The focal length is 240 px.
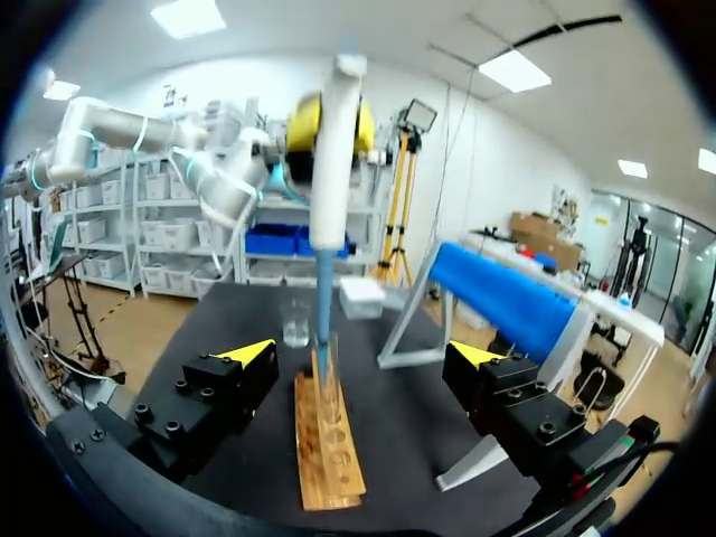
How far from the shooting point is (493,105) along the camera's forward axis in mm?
2337

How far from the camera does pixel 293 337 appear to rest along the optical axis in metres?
0.470

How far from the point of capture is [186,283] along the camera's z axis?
1663mm

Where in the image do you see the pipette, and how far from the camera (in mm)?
(332, 157), 137 mm

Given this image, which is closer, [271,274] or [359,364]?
[359,364]

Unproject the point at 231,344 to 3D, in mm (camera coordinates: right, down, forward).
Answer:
(-290, 182, 439)

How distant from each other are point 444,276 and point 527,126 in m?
3.866

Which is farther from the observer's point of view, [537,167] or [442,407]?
[537,167]

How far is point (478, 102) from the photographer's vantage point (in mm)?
2298

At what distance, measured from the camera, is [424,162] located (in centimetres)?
239.1

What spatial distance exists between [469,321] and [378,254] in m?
1.128

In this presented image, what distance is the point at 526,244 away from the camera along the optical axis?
8.878 ft

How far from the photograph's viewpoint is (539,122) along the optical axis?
224.3cm

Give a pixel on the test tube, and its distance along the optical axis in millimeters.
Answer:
(328,386), 208 millimeters

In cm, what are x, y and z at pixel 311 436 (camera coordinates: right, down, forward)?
(-7.2, 24.6, 25.8)

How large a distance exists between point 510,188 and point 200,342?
361.4 cm

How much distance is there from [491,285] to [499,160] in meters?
3.202

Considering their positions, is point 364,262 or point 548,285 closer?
point 548,285

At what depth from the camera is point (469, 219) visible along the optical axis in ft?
8.989
